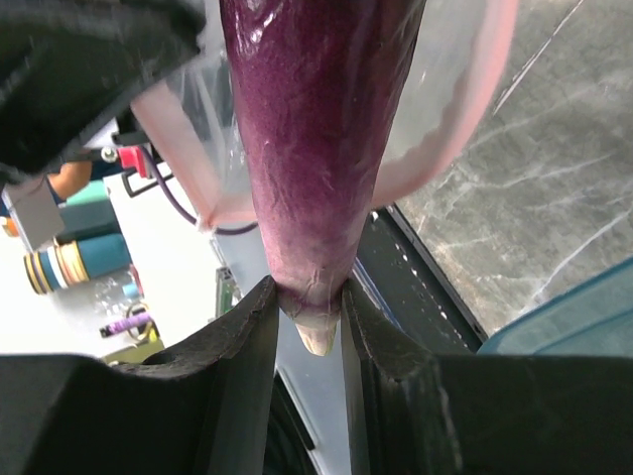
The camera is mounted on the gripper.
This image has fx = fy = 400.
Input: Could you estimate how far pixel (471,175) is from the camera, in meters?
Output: Pixel (471,175) sits about 0.235 m away.
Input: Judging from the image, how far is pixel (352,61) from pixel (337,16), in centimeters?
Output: Around 0.9 cm, point to point.
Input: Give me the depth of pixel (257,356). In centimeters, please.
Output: Looks like 9.5 cm.
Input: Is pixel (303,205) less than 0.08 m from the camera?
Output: nope
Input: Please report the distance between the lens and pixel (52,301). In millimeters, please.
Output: Its depth is about 2348 mm.
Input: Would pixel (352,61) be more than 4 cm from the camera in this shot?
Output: yep
